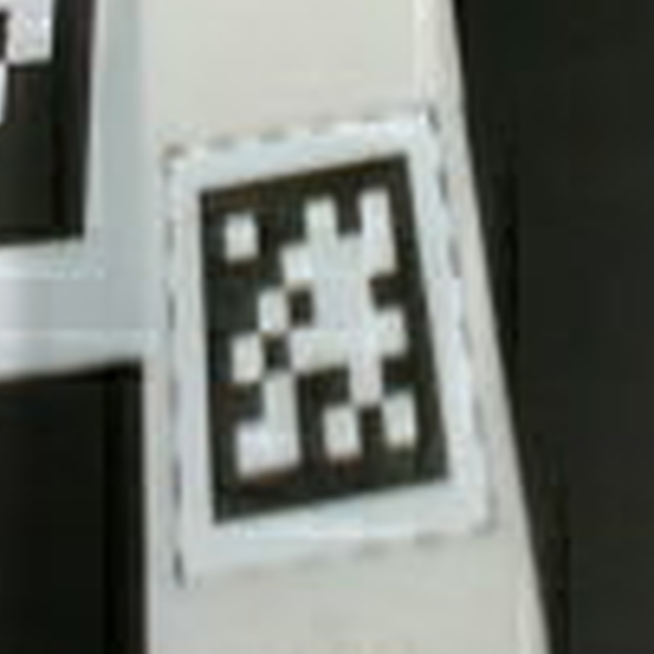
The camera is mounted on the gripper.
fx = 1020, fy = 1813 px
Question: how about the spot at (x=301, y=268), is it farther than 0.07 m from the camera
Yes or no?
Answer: Yes

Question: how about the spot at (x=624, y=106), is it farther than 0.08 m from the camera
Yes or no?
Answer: Yes

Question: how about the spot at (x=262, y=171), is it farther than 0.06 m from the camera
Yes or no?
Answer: Yes

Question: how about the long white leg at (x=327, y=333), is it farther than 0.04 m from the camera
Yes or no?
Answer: Yes

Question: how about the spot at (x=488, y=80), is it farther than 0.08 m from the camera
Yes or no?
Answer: Yes

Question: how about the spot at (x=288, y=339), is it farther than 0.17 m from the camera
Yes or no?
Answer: No

